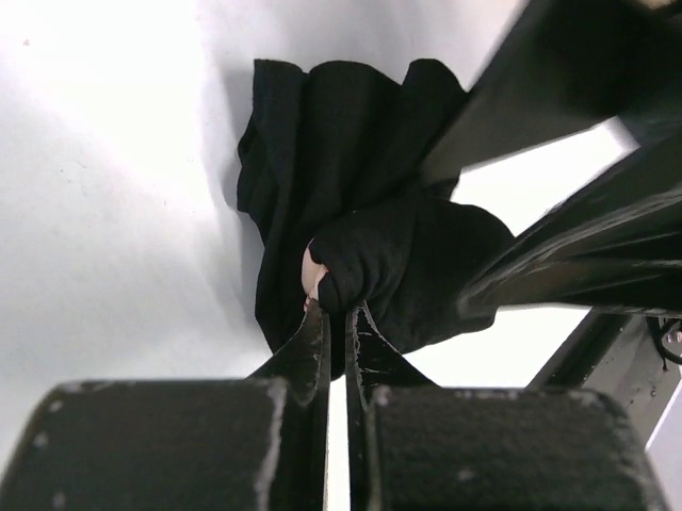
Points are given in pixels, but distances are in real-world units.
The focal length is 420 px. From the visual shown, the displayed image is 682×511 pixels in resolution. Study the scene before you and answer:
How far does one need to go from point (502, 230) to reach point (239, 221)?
0.317ft

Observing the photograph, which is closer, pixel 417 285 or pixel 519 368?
pixel 417 285

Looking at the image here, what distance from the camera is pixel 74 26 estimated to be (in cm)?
12.2

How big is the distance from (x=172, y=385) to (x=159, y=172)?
11.7 cm

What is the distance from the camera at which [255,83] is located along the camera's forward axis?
0.486 feet

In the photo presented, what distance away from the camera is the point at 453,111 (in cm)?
16.2

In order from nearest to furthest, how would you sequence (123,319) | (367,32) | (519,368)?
(123,319) < (367,32) < (519,368)

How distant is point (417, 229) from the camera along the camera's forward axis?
0.144 m

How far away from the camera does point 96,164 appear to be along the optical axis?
0.126 m

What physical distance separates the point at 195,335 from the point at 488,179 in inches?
6.93

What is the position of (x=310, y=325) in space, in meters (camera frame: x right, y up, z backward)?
(-0.009, -0.020, -0.114)

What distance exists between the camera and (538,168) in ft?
0.864

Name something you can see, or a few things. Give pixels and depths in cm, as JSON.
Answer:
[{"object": "black cloth", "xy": [341, 160], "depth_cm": 14.5}]

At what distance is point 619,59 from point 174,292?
175mm

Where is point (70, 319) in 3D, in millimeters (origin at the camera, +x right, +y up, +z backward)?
(-81, -20, -123)

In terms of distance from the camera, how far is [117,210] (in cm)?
12.9

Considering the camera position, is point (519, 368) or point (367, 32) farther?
point (519, 368)

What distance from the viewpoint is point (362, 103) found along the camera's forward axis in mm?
150
